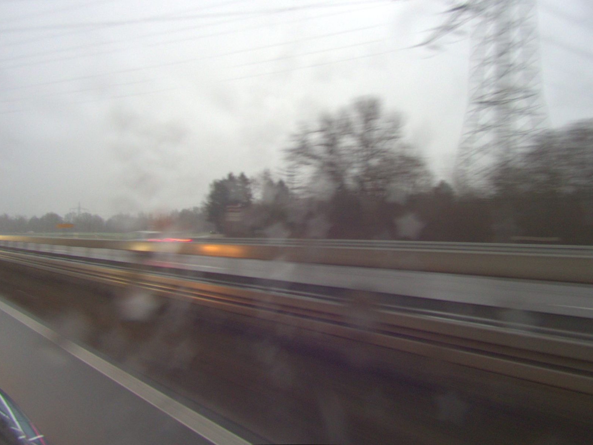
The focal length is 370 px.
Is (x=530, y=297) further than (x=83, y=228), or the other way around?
(x=83, y=228)

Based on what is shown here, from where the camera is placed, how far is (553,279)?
2.48 metres

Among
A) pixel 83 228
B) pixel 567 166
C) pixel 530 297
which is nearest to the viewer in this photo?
pixel 530 297

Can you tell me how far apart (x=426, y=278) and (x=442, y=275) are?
15 centimetres

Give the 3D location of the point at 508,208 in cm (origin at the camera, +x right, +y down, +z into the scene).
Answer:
(1464, -96, 2538)

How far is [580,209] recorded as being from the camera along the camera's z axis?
22.7 m

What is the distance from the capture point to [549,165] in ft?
78.5

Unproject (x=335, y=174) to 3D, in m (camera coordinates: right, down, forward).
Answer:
(4.56, -5.40, 43.06)

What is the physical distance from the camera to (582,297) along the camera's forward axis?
96.4 inches

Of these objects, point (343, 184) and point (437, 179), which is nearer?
point (437, 179)

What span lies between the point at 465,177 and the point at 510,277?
34.6m

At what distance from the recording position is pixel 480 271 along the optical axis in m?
2.86

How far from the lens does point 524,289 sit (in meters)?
2.60

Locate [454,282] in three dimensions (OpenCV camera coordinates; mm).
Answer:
(1261, 460, 2934)

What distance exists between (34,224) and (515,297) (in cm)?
5282

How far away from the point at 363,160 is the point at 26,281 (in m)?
32.3

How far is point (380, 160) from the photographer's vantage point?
41.9 m

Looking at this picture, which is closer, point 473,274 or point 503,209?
point 473,274

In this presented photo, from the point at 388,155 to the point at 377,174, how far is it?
2.51 metres

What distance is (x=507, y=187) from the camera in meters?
25.0

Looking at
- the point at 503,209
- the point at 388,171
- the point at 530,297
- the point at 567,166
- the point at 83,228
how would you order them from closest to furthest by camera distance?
the point at 530,297, the point at 567,166, the point at 503,209, the point at 388,171, the point at 83,228

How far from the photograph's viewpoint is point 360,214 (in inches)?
1461

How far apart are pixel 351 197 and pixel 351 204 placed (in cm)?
93
